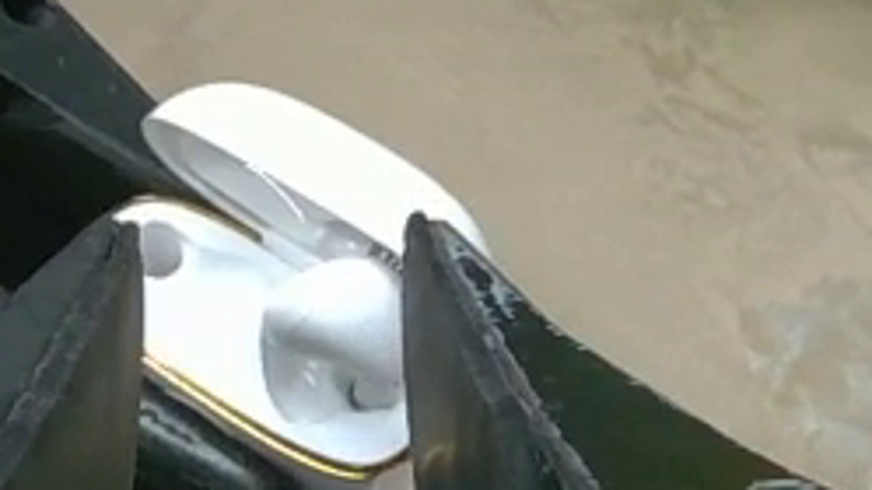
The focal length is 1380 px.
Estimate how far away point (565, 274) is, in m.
0.55
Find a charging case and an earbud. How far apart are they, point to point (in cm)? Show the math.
Charging case: pixel (302, 190), depth: about 17.6 cm
Earbud: pixel (334, 320), depth: about 17.0 cm
Gap across the image: about 1.6 cm
Depth gap = 17.6 - 17.0 = 0.6 cm
Distance = sqrt(gap across the image^2 + depth gap^2) = sqrt(1.6^2 + 0.6^2) = 1.7 cm
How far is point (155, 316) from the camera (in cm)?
18.1
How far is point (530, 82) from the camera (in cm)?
61.9
